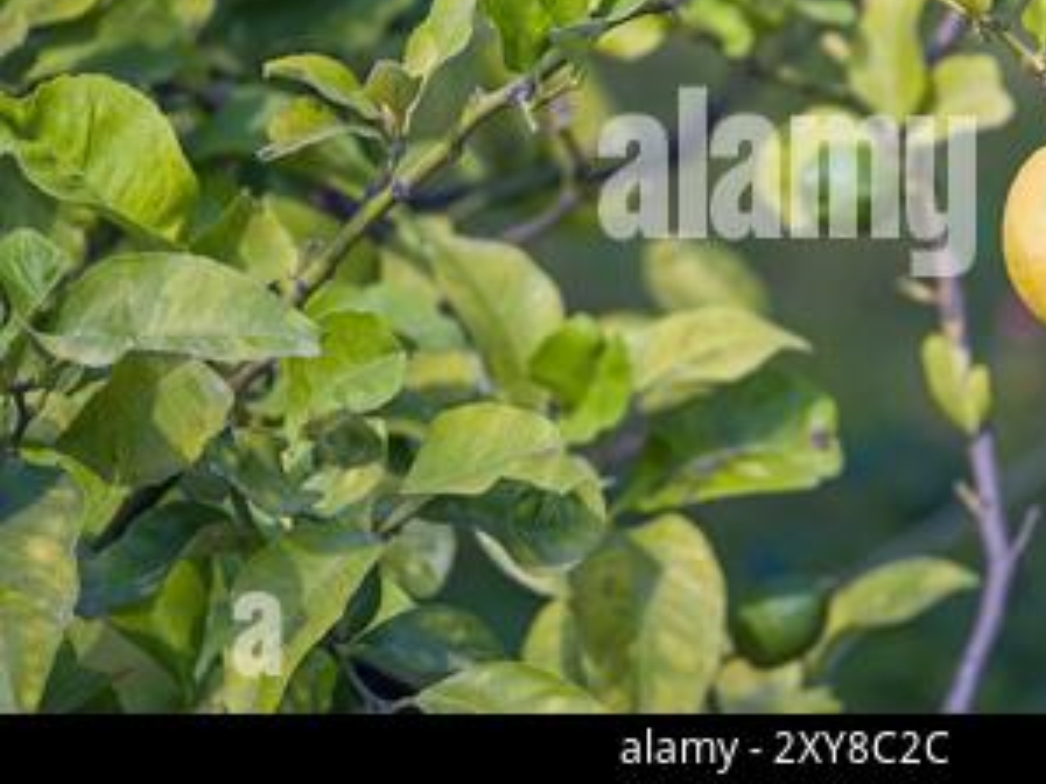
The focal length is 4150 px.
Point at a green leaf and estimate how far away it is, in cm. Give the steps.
Position in the image: (173, 313)
Edges: (61, 309), (316, 330)
Size in pixels = √((316 − 61)² + (330 − 309)²) = 256 px
True size ≈ 9.9 cm
Distance = focal length × true size / size in pixels = 4150 × 9.9 / 256 = 160.5 cm
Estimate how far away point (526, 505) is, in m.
1.695
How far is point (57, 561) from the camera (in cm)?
157.3
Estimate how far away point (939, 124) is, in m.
2.011
